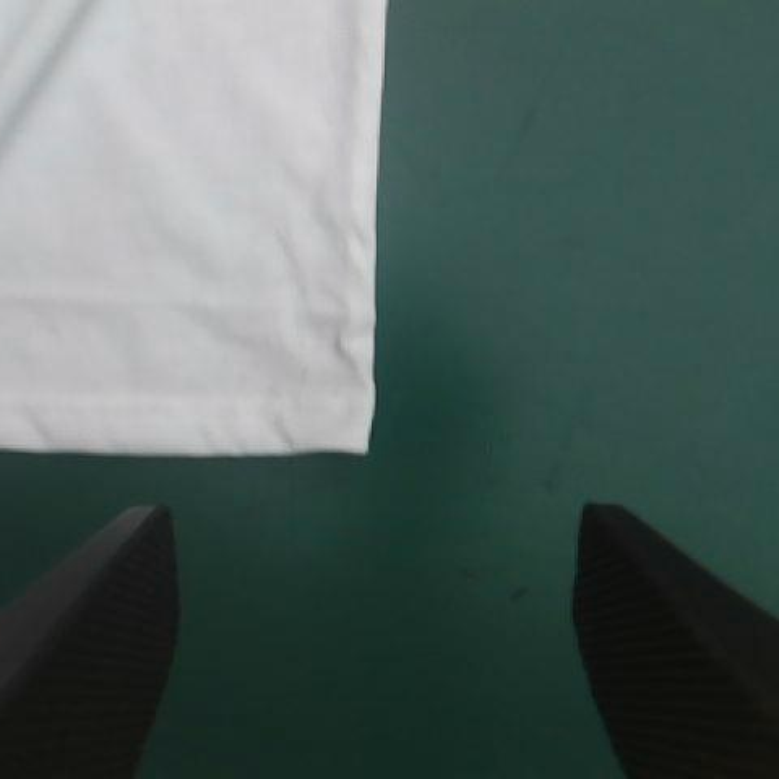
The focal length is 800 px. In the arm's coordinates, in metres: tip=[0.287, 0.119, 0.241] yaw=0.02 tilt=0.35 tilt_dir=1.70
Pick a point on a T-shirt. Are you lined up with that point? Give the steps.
T-shirt: pixel (88, 211)
Going straight down, the gripper lands at: (381, 433)
Offset right in the picture ~ -0.105 m
Offset up in the picture ~ 0.076 m
Picture right, in the arm's axes = (cos(yaw), sin(yaw)) = (cos(0.02), sin(0.02)) = (1.000, 0.020)
Picture up, in the arm's axes = (-sin(yaw), cos(yaw)) = (-0.020, 1.000)
Move = offset right * picture right + offset up * picture up = -0.105 * (1.000, 0.020) + 0.076 * (-0.020, 1.000) = (-0.107, 0.074) m
Goal = tip + move = (0.287, 0.119) + (-0.107, 0.074) = (0.180, 0.193) m
Distance to move = sqrt((-0.107)**2 + 0.074**2) = 0.130 m
Lined up (within 0.02 m)? 0.130 >= 0.02, so no
